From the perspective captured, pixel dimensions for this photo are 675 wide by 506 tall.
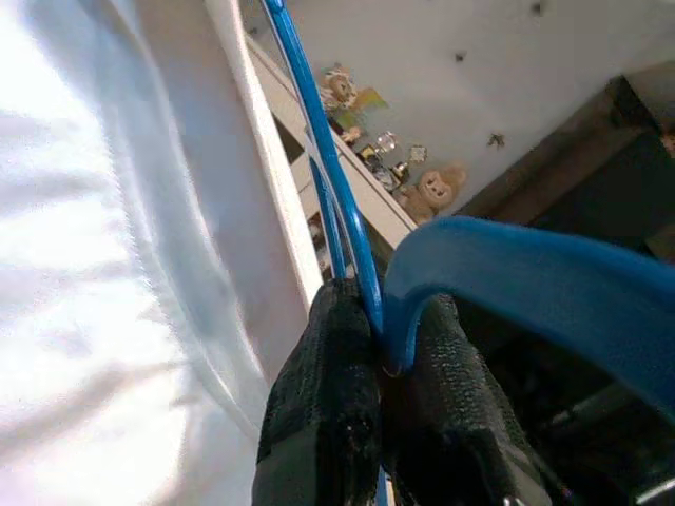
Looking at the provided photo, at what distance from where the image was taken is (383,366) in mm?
68

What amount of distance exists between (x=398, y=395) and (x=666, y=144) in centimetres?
118.7

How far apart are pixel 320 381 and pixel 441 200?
1134 millimetres

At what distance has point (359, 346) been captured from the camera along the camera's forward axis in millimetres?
67

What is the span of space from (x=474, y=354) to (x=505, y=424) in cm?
1.3

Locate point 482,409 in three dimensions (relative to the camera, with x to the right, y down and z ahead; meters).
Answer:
(0.020, 0.022, 0.058)

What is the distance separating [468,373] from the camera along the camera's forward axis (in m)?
0.063

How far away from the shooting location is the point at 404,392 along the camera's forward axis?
0.063 metres

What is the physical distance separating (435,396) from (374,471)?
13 millimetres

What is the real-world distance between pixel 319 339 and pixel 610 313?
42mm

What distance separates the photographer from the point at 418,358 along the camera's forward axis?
6.7 centimetres

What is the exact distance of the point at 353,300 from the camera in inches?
3.06

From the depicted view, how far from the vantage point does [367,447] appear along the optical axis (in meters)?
0.056

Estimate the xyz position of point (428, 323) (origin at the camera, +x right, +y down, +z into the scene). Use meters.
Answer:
(0.016, 0.012, 0.072)

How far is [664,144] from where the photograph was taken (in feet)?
3.032

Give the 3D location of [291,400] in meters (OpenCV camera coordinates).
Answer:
(-0.007, 0.022, 0.063)

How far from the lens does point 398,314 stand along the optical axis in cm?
6.5
